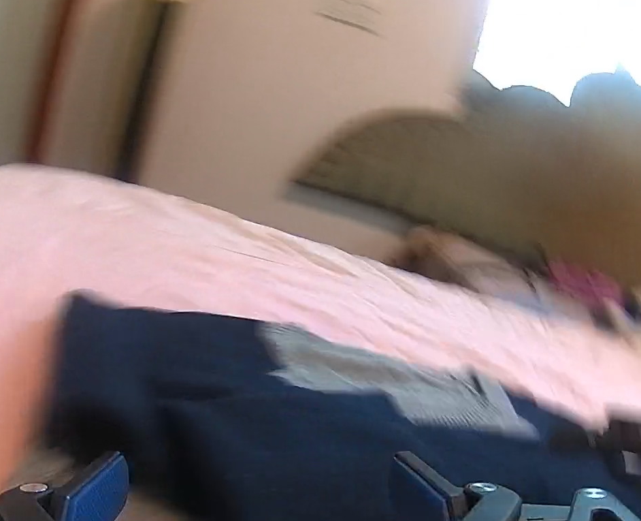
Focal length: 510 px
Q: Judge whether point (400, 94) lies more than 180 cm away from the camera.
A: No.
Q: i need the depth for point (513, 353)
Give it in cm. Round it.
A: Looks like 54 cm.
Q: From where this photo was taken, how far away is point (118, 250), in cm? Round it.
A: Roughly 43 cm from the viewpoint.
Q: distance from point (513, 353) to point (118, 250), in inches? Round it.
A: ~17 in
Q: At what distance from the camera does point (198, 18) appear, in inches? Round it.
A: That's 50 in.
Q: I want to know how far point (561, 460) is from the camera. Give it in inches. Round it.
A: About 12 in from the camera.
